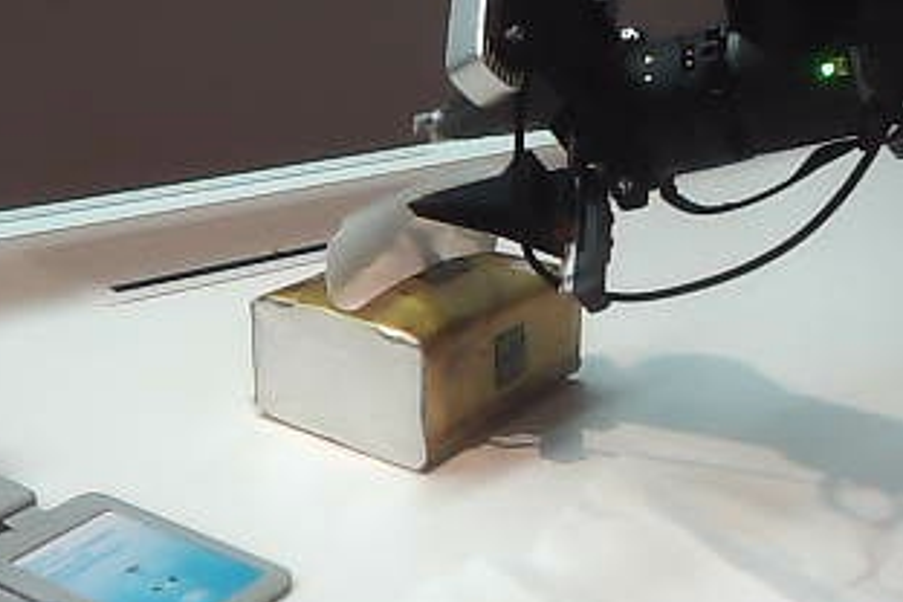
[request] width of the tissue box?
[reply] 8.5 cm
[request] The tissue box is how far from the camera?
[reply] 54.8 cm
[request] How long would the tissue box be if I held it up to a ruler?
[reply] 16.1 cm
